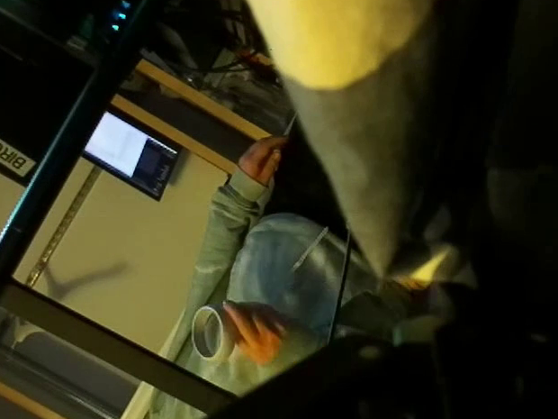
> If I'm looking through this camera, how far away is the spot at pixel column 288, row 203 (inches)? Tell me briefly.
The distance between the lens and the spot at pixel column 288, row 203 is 52.7 in.
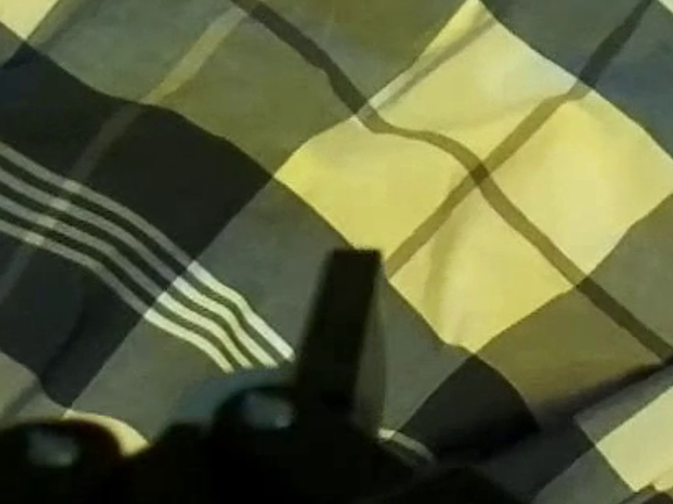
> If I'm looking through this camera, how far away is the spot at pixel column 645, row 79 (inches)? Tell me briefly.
The distance between the lens and the spot at pixel column 645, row 79 is 22.5 in.
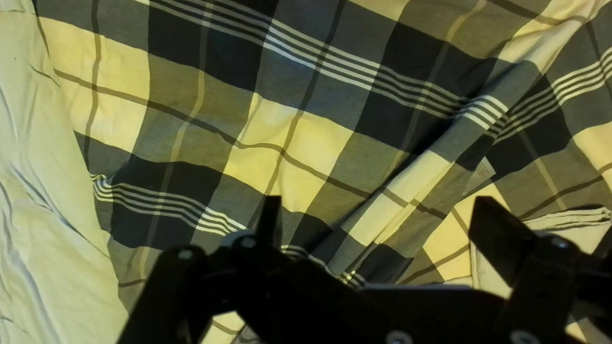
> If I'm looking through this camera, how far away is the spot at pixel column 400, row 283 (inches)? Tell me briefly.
The distance between the lens and the spot at pixel column 400, row 283 is 25.4 in.
